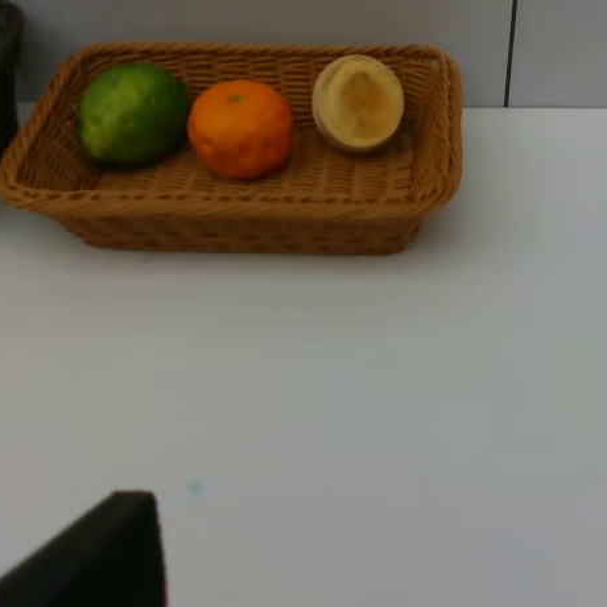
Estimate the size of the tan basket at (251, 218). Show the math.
True size ≈ 31.6 cm
Opposite edges: (10, 145), (461, 151)
Size in pixels = √((461 - 10)² + (151 - 145)²) = 451 px
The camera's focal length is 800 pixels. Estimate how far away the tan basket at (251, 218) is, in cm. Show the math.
Depth = focal length · true size / size in pixels = 800 · 31.6 / 451 = 56.1 cm
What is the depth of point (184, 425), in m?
0.483
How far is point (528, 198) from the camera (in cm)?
64.6
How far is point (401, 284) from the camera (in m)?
0.573
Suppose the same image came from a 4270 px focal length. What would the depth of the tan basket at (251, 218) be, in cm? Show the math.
Depth = focal length · true size / size in pixels = 4270 · 31.6 / 451 = 299.2 cm
